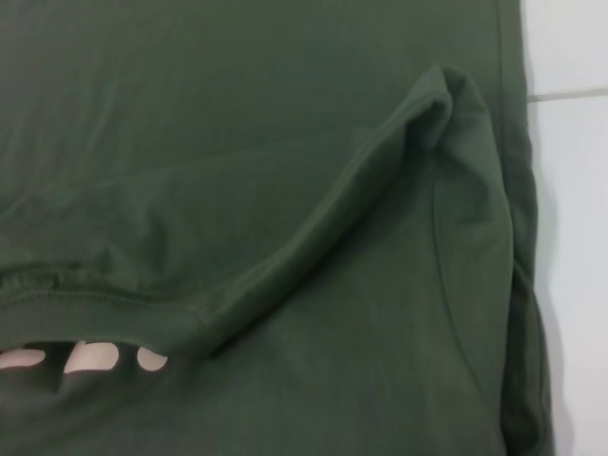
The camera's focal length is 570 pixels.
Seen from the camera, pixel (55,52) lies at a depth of 43 centimetres.
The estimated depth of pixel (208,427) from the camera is 24 centimetres.
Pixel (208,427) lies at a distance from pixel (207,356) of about 3 centimetres.
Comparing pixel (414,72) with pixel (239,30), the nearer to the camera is pixel (414,72).
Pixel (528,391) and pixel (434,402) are 3 centimetres apart.
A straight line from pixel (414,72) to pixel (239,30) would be 13 centimetres long.
